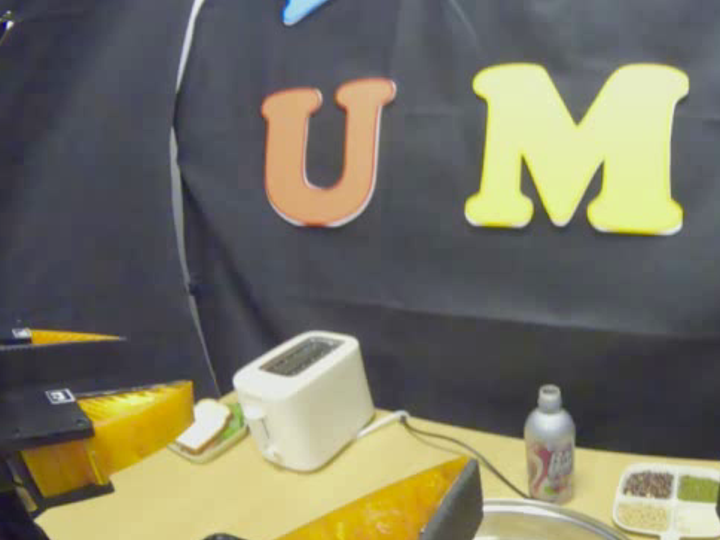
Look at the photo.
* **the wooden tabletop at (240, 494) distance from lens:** 70 cm
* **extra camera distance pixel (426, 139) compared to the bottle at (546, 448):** 33 cm
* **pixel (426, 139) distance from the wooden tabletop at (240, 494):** 75 cm
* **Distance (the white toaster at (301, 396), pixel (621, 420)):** 54 cm
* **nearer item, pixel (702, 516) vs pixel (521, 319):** pixel (702, 516)
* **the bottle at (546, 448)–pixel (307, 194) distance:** 73 cm
